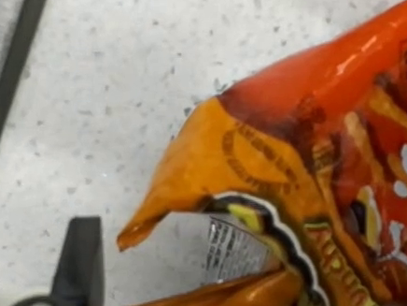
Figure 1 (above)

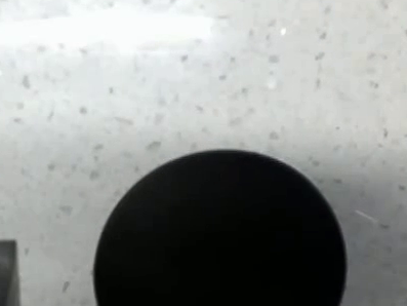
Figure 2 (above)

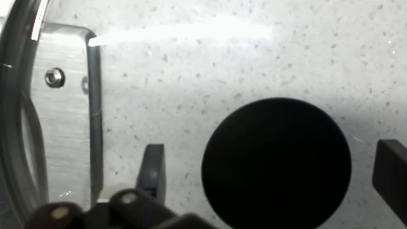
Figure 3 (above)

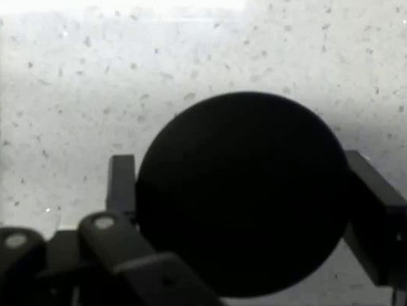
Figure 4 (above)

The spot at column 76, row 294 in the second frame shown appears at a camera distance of 24.1 cm.
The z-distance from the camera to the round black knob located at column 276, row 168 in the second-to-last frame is 14.9 cm.
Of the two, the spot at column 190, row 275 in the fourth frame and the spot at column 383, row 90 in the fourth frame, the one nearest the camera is the spot at column 190, row 275 in the fourth frame.
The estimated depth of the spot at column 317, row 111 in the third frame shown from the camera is 14.5 cm.
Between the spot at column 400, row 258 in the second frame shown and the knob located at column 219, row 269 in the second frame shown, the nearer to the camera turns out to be the knob located at column 219, row 269 in the second frame shown.
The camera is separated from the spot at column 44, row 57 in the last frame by 20.9 cm.
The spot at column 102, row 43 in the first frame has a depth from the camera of 21.0 cm.
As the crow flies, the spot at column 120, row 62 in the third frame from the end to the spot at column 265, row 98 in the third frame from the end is 4.6 cm.
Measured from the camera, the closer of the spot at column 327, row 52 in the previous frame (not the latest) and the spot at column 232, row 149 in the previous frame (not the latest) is the spot at column 232, row 149 in the previous frame (not the latest).
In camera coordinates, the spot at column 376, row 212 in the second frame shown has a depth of 24.8 cm.
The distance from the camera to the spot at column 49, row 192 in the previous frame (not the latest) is 22.8 cm.
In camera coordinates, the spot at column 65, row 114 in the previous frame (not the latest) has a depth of 21.7 cm.
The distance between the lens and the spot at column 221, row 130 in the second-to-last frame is 14.8 cm.
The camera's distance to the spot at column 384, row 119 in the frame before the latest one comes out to 21.5 cm.
